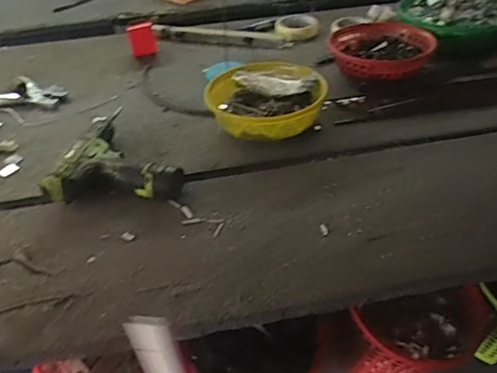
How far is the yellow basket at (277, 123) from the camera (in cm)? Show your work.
Endpoints: (203, 96), (327, 96)
Real size ~ 20.8 cm
Size in the image = 327 - 203 = 124 px
Focal length ~ 520 px
Distance from the camera = focal length * real size / size in the image = 520 * 20.8 / 124 = 87.2 cm
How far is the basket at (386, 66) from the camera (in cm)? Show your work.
Endpoints: (327, 43), (437, 43)
Real size ~ 21.6 cm
Size in the image = 437 - 327 = 110 px
Distance from the camera = focal length * real size / size in the image = 520 * 21.6 / 110 = 102.1 cm
